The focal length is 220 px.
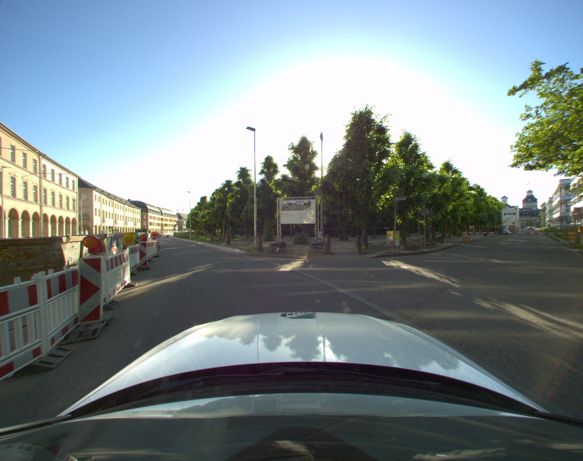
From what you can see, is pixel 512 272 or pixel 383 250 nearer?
pixel 512 272

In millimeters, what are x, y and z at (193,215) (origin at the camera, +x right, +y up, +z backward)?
(-27814, 3648, -59763)

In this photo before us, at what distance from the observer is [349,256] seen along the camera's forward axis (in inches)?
479

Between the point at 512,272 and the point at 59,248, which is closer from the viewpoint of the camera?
the point at 59,248

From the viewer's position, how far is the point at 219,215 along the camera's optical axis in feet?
115

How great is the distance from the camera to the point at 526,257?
1065 centimetres

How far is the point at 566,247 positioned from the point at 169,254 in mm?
27937

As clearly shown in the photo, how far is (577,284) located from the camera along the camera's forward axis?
18.3ft

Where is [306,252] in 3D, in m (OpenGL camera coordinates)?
(0.67, -1.40, -13.41)

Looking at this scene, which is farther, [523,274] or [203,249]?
[203,249]

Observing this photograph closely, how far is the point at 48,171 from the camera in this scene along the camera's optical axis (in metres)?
36.0

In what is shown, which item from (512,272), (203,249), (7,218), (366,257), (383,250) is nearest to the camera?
(512,272)

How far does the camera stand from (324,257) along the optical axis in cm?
1190

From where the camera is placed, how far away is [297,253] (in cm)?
1333

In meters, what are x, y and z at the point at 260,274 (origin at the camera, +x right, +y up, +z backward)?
(-1.26, -1.58, -7.79)

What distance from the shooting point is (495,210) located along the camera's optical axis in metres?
55.6

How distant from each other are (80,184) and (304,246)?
7013cm

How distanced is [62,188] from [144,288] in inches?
2075

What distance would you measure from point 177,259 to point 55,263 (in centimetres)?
779

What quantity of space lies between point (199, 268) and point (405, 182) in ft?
57.8

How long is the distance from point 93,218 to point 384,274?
76.2 m

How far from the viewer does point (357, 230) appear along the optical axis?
39635 mm

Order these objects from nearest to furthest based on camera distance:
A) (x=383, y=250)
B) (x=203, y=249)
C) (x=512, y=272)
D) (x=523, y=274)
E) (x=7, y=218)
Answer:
(x=523, y=274), (x=512, y=272), (x=383, y=250), (x=203, y=249), (x=7, y=218)
